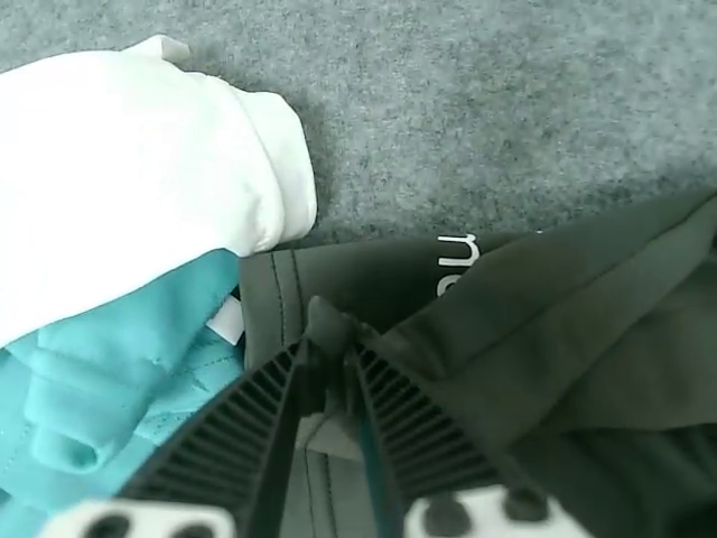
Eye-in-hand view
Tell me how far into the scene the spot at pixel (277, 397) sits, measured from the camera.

10.8 centimeters

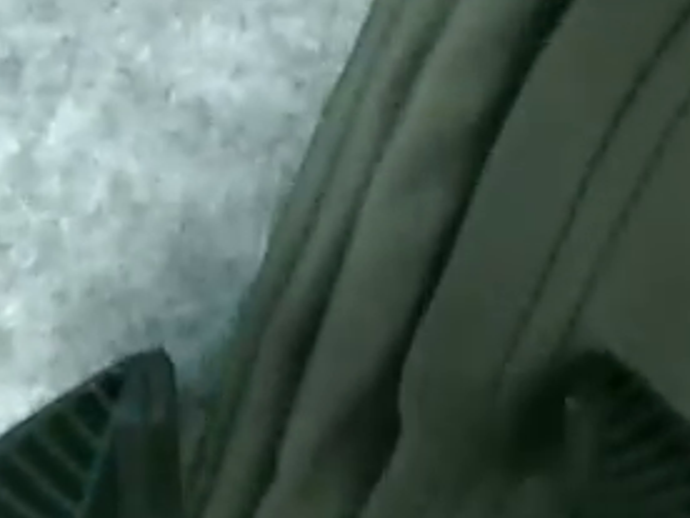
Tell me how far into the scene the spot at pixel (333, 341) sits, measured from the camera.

11.3 centimeters

